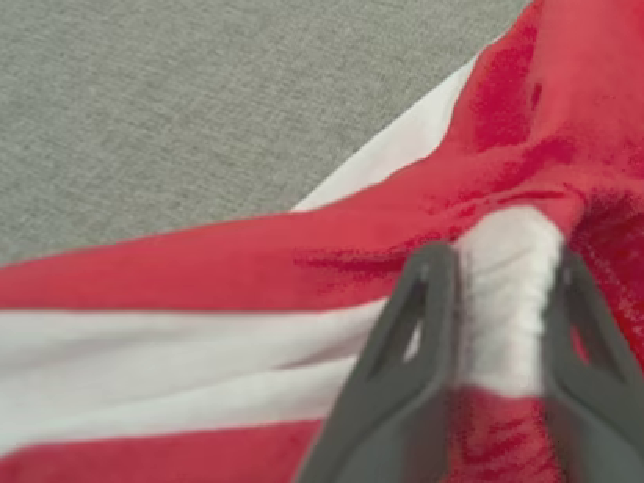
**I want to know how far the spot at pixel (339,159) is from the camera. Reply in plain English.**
It's 19.5 cm away.

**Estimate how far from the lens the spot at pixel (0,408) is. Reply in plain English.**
Estimated at 12.6 cm.

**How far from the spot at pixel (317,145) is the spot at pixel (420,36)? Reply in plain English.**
Somewhere around 4.9 cm.

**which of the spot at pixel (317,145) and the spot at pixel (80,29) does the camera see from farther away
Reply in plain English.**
The spot at pixel (80,29) is more distant.

